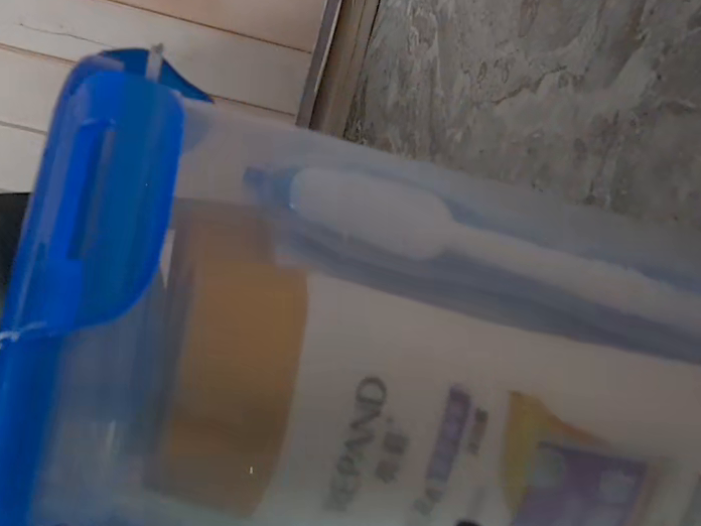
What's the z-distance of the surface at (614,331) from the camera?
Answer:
125 millimeters, roughly.
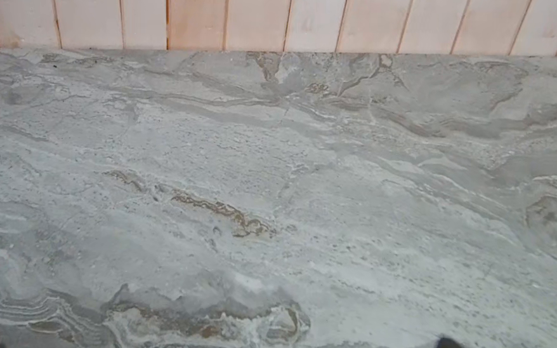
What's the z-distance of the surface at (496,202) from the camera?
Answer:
331 millimeters, roughly.
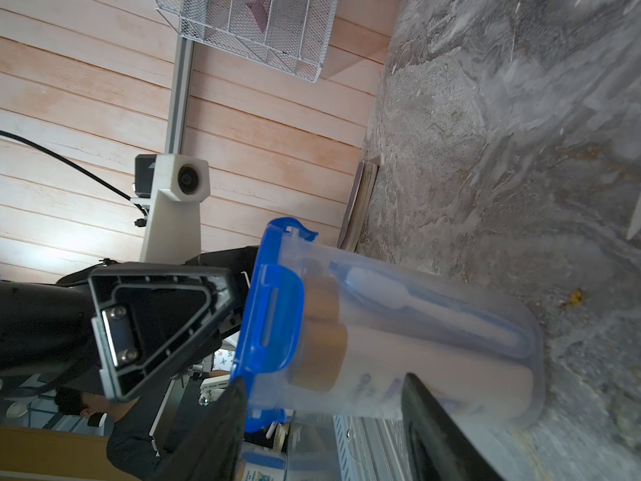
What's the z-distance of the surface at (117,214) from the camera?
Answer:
675 millimeters, roughly.
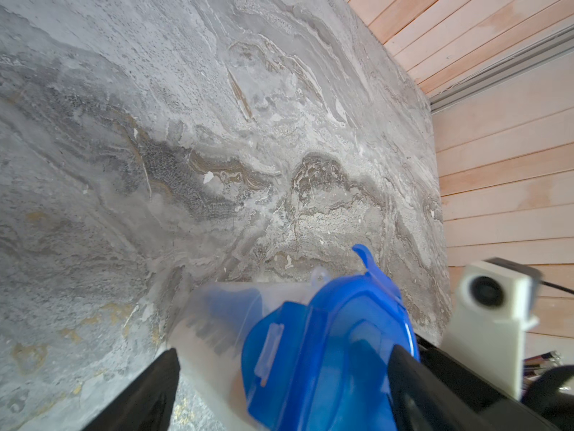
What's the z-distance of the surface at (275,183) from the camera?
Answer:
267 millimeters, roughly.
